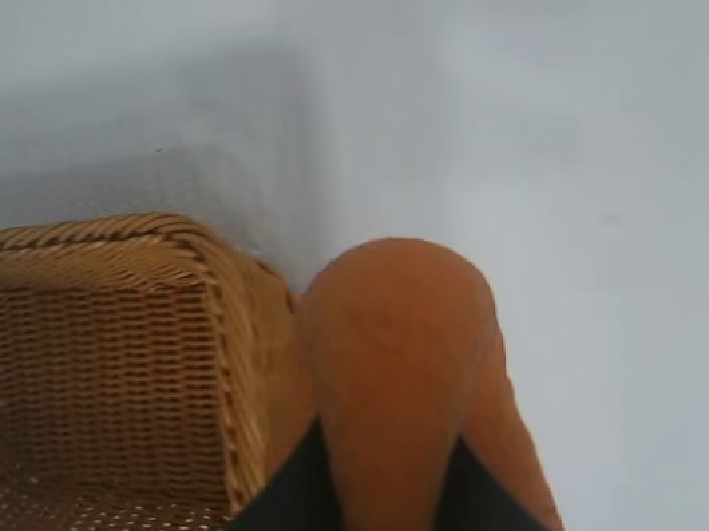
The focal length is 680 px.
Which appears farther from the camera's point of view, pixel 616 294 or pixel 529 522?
pixel 616 294

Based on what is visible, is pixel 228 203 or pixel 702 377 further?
pixel 228 203

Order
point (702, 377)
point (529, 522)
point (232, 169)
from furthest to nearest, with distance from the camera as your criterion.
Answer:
point (232, 169), point (702, 377), point (529, 522)

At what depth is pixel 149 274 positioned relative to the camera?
0.364 metres

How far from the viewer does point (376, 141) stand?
1.105 ft

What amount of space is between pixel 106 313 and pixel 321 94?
18.3 centimetres

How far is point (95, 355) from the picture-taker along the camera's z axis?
1.363 feet

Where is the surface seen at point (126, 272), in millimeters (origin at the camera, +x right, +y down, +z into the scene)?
(-117, 3, 360)

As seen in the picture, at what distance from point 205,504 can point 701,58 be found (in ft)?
1.077

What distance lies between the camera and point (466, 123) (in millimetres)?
317

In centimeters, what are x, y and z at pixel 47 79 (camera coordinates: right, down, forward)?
(-18.6, -11.3, 42.5)

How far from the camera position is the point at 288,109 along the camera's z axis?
0.357 m

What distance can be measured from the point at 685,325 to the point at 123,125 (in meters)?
0.315

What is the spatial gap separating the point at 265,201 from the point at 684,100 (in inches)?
8.06

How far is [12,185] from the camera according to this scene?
441mm

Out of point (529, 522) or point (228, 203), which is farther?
point (228, 203)

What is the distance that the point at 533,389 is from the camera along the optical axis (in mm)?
310

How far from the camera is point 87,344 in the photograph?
1.376 ft

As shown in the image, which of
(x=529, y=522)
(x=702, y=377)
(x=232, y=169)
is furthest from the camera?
(x=232, y=169)

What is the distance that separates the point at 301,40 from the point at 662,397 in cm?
24.1

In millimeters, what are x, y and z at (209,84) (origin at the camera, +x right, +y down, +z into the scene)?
(-79, -98, 377)

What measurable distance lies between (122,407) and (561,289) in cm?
25.9

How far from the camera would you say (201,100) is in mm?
379
